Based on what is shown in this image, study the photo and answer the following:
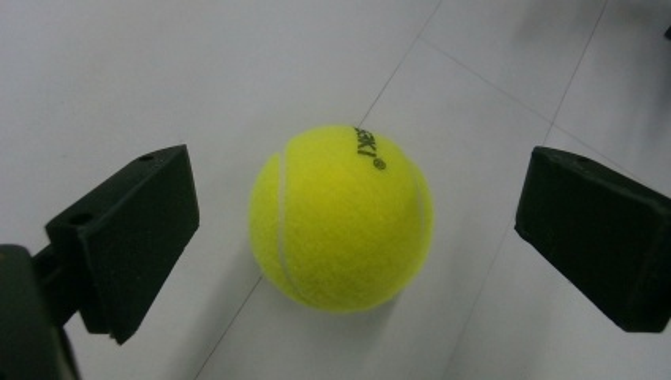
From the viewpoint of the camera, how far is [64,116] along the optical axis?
15.1 centimetres

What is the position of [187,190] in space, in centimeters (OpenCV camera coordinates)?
(-3.7, 0.0, 8.6)

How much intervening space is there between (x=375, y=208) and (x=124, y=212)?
0.200 ft

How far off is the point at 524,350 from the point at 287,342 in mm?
112

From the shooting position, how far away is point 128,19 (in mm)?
168

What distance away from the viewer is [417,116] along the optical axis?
0.604ft

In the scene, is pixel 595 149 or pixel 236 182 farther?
pixel 595 149

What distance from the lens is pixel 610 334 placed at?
0.171 metres

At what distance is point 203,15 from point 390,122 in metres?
0.112

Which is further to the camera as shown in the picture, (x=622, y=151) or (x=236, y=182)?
(x=622, y=151)

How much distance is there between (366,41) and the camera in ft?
0.626

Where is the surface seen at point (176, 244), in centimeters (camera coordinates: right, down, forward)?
(-3.7, 1.3, 8.1)

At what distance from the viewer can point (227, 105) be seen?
0.166 metres

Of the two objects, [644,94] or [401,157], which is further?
[644,94]

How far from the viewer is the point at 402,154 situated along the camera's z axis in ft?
0.372

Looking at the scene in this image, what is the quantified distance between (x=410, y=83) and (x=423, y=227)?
10.8 centimetres

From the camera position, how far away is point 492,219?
17.6cm

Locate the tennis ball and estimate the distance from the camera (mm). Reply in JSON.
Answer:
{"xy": [341, 217], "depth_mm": 95}
